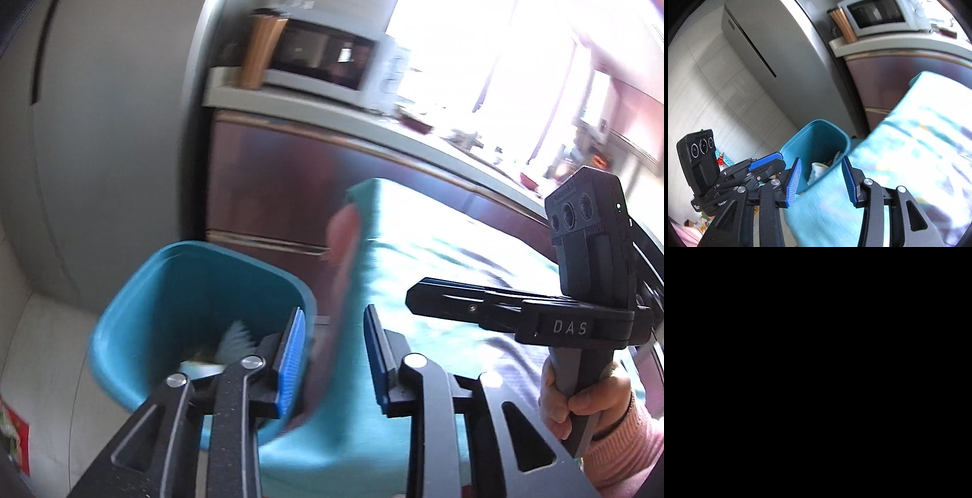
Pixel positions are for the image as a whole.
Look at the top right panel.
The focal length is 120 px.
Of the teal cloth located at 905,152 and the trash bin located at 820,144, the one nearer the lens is the teal cloth.
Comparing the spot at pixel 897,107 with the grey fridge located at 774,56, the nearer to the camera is the spot at pixel 897,107.
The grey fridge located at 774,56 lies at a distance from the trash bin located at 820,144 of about 61 cm.
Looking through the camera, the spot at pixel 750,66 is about 84 cm away.
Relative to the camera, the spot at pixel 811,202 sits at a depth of 15 cm.
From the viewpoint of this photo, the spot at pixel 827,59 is 46 cm away.
